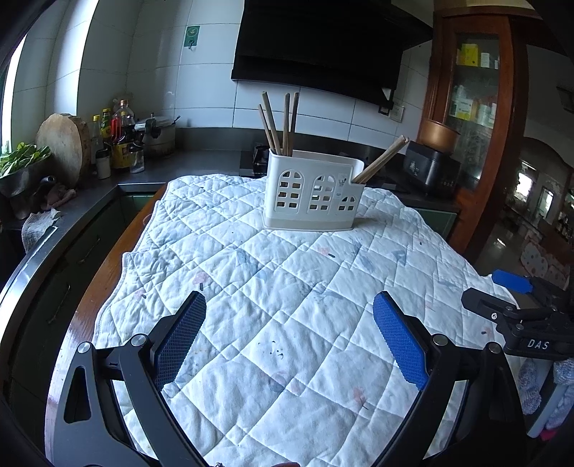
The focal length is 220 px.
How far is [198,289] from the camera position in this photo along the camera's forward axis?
0.869 ft

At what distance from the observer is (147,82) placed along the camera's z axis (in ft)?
2.563

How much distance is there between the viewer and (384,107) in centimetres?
108.8

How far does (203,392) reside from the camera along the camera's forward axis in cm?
15.6

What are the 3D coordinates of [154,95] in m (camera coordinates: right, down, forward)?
(-0.710, -0.717, 0.832)

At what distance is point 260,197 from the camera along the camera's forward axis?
0.539 metres

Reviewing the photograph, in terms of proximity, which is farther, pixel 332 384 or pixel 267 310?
pixel 267 310

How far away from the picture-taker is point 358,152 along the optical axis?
3.944 ft

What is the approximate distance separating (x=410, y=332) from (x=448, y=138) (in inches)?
45.71

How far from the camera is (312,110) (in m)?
1.058

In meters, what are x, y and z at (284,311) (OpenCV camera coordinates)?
(-0.006, 0.097, 0.260)

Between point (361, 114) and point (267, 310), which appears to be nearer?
point (267, 310)

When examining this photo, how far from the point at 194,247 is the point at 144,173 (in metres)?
0.563

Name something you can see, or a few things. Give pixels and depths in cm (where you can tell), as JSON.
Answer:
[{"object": "white utensil holder", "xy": [311, 190], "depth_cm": 39.0}, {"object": "quilted white cloth", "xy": [287, 305], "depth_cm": 26.9}, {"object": "wooden cabinet", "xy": [477, 108]}, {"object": "round chopping board", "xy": [65, 147]}]

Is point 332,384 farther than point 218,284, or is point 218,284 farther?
point 218,284

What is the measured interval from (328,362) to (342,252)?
0.216 meters

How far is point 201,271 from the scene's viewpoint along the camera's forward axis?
0.298 m

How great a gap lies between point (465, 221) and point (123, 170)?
5.382 ft
